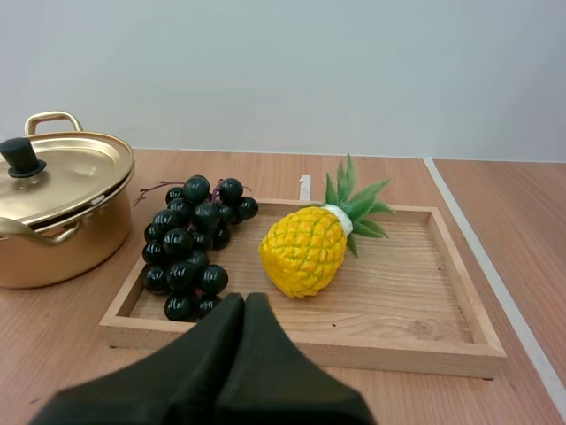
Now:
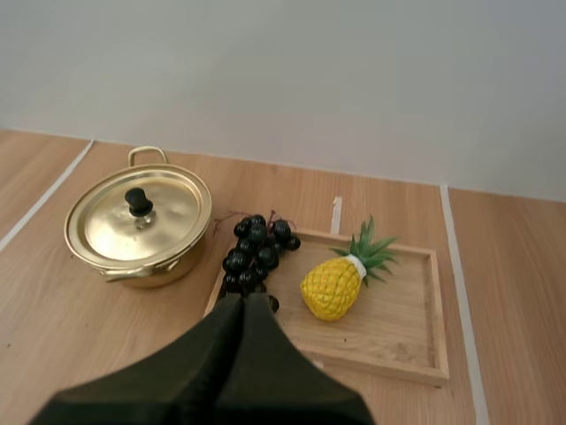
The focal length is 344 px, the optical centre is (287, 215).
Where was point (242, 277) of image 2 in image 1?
[169, 239]
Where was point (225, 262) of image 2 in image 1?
[148, 230]
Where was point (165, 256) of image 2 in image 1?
[50, 215]
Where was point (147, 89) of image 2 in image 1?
[64, 63]
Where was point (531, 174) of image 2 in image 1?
[524, 130]
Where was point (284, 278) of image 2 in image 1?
[239, 257]
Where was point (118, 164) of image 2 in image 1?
hidden
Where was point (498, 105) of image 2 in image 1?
[476, 40]
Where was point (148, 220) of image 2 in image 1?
[34, 181]
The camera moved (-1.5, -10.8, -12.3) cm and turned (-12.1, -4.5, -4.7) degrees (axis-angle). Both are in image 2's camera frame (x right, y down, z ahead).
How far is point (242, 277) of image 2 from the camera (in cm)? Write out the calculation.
In image 1: (169, 239)
Lens distortion: small
With the camera's turn undone = (169, 239) rotated by (12.1, 4.5, 4.7) degrees = (199, 158)
Disparity in y = 158 - 277 = -119 px
Pixels from centre = 158 - 215 = -57 px
Depth = (focal length * move down - pixels from centre * move ahead) / disparity = (344 * (-10.8) - (-57) * (-12.3)) / (-119) = (-3715.2 - 701.1) / (-119) = -4416.3 / (-119) = 37.1 cm
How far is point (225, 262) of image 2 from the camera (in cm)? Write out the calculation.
In image 1: (148, 230)
Lens distortion: small
With the camera's turn undone = (148, 230) rotated by (12.1, 4.5, 4.7) degrees = (179, 147)
Disparity in y = 147 - 262 = -115 px
Pixels from centre = 147 - 215 = -68 px
Depth = (focal length * move down - pixels from centre * move ahead) / disparity = (344 * (-10.8) - (-68) * (-12.3)) / (-115) = (-3715.2 - 836.4) / (-115) = -4551.6 / (-115) = 39.6 cm
